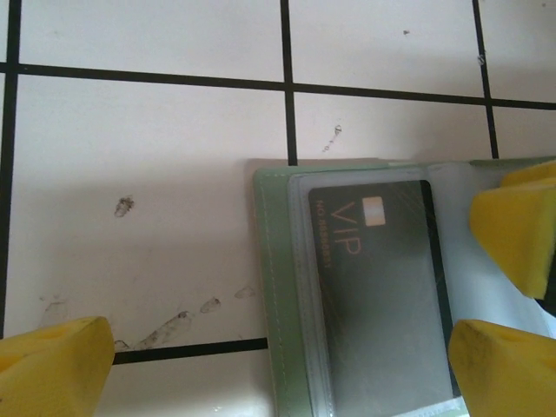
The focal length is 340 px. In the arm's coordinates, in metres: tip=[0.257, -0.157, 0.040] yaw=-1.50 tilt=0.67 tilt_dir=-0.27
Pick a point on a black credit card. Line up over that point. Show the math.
Black credit card: pixel (375, 234)
Spot straight below the gripper: (261, 320)
Offset right in the image ≈ 0.044 m
Offset up in the image ≈ 0.030 m
Image right, in the arm's axes = (cos(yaw), sin(yaw)) = (cos(-1.50), sin(-1.50)) = (0.071, -0.997)
Image up, in the arm's axes = (-sin(yaw), cos(yaw)) = (0.997, 0.071)
Move = offset right × image right + offset up × image up = 0.044 × (0.071, -0.997) + 0.030 × (0.997, 0.071) = (0.033, -0.042) m
Goal = tip + move = (0.257, -0.157) + (0.033, -0.042) = (0.290, -0.199) m
Distance to move = √(0.033² + (-0.042)²) = 0.053 m
Already lined up (within 0.02 m)? 0.053 ≥ 0.02, so no
